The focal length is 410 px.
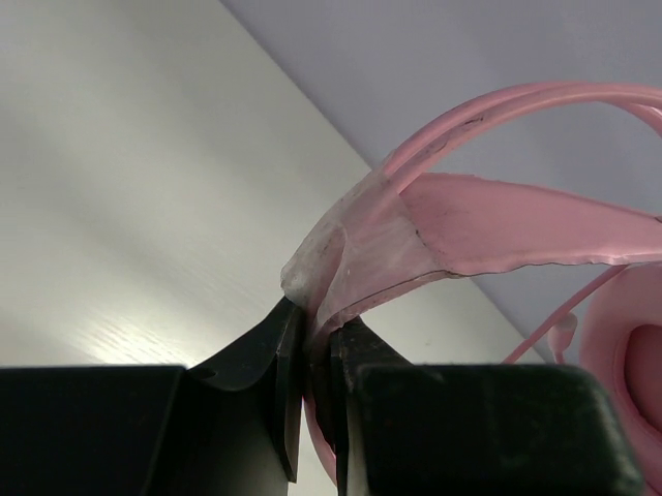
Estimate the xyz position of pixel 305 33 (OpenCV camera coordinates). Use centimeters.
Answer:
(-3.5, -27.1, 49.4)

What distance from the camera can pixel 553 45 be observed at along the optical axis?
43.0cm

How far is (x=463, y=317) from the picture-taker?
0.68m

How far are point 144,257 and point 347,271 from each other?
0.907 ft

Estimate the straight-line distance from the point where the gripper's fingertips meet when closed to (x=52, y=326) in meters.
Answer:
0.23

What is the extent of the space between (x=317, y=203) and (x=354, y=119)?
0.495 feet

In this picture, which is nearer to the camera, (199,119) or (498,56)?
(199,119)

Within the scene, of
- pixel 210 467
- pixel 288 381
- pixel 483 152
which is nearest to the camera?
pixel 210 467

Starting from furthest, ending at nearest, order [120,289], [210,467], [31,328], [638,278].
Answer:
[120,289], [31,328], [638,278], [210,467]

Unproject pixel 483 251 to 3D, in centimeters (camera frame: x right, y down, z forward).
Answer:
(3.8, -0.1, 10.1)

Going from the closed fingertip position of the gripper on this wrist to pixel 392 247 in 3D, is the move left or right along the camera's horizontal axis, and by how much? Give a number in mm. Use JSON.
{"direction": "right", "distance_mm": 21}

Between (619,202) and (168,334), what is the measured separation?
1.943ft

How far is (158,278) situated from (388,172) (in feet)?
0.90

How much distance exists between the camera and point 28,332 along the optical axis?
0.27 metres

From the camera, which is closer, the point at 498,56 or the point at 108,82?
the point at 108,82

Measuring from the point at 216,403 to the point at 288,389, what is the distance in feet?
0.12

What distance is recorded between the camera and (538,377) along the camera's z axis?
0.113 ft

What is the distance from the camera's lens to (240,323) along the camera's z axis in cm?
37.8

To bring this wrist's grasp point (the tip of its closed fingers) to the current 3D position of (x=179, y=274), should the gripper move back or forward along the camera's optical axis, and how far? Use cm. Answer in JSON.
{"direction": "forward", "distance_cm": 20.1}

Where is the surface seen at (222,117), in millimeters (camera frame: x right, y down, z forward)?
(-120, -148, 435)

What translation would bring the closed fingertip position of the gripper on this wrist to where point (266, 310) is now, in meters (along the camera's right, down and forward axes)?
(-0.061, 0.040, 0.253)

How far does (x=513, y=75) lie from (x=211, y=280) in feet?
1.33

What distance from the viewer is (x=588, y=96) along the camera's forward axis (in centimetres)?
12.7

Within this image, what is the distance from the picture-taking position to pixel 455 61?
47.0 centimetres

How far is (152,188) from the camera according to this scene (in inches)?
13.98

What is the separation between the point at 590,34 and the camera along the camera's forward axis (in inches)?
16.25
